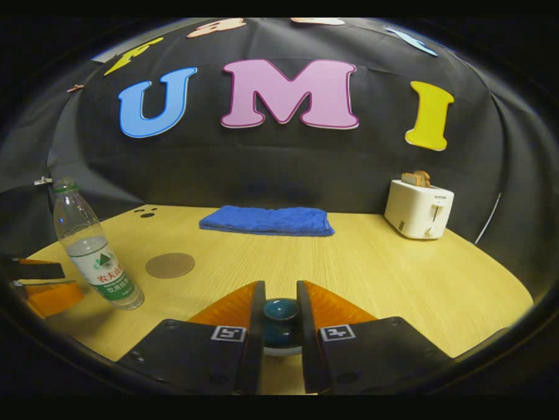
So how far away from us is the point at (391, 265) in this picture? A rough figure will do. Reply in plain English.
35 cm.

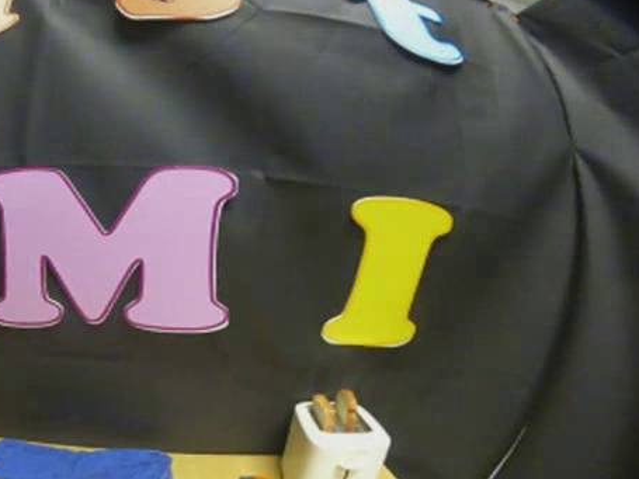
So how far away from us is the point at (89, 423) in this picture? A rough figure will do. Reply in plain English.
66 cm.

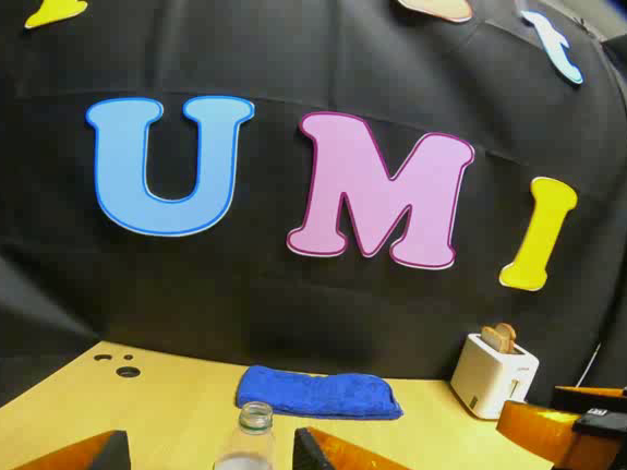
So how far away from us is the white toaster @ (492, 374) in this picture? A rough figure will do. Reply in plain English.
62 cm.

